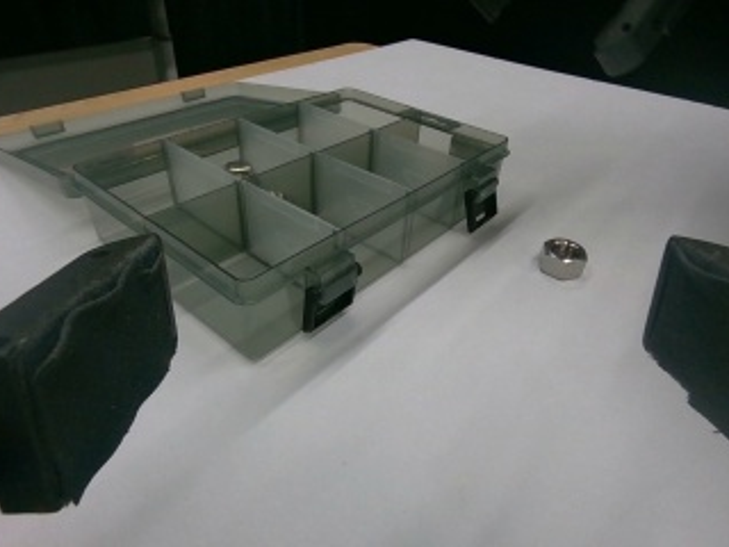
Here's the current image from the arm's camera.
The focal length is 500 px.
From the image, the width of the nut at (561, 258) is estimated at 21 mm.
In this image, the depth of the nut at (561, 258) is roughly 250 mm.
